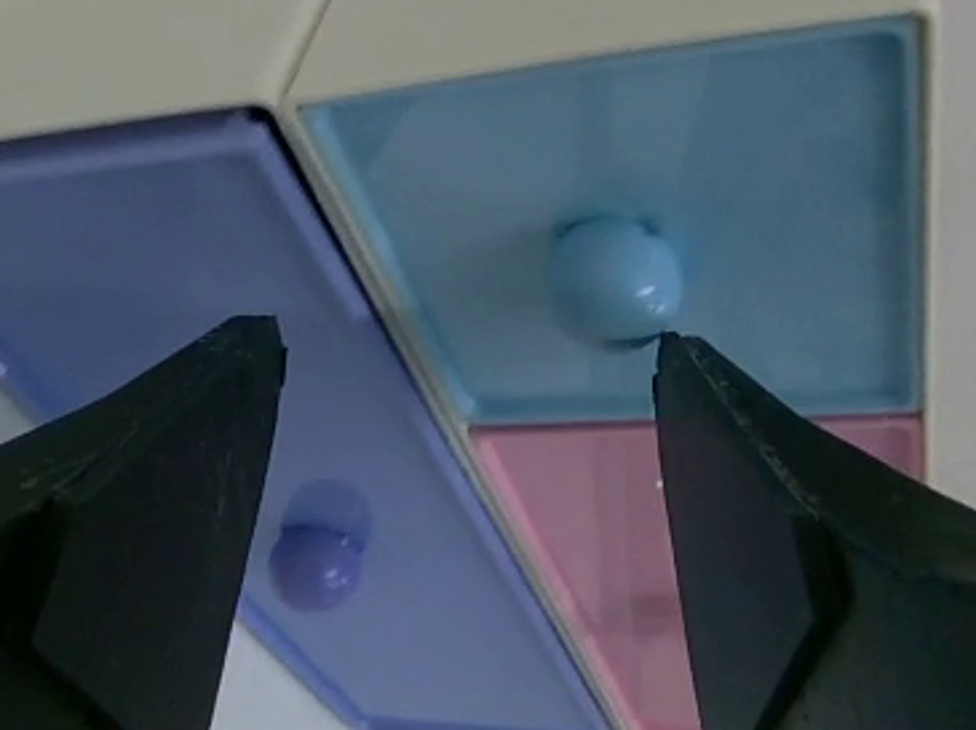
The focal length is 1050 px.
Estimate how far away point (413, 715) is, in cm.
28.5
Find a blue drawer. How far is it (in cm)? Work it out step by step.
Position in the image: (552, 215)
Opposite edges: (387, 281), (920, 212)
Size in the image = √((920 - 387)² + (281 - 212)²) = 537 px
Real size ≈ 7.5 cm
Distance = focal length × real size / size in the image = 1050 × 7.5 / 537 = 14.7 cm
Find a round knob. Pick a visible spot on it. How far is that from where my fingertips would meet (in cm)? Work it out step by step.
Where the fingertips would meet: pixel (459, 349), depth ≈ 14.9 cm
Round knob: pixel (619, 290), depth ≈ 14.1 cm
Ahead = object depth - fingertip depth = 14.1 - 14.9 = -0.8 cm
Right of the fingertips ≈ 2.2 cm
Down from the fingertips ≈ -0.9 cm
Distance = √(ahead² + right² + down²) = √((-0.8)² + 2.2² + (-0.9)²) = 2.5 cm
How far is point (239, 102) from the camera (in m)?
0.137
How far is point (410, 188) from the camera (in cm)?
14.4
